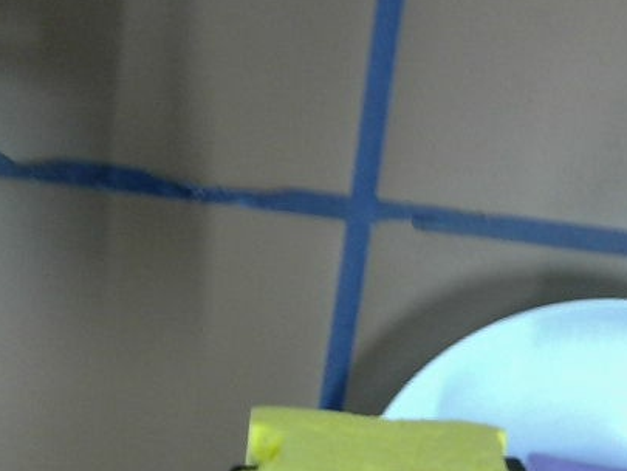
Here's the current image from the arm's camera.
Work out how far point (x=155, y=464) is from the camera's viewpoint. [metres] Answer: 0.296
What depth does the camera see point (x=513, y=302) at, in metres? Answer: 0.281
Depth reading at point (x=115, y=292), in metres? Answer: 0.281
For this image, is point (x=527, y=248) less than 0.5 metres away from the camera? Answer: yes
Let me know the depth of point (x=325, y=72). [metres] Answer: 0.261
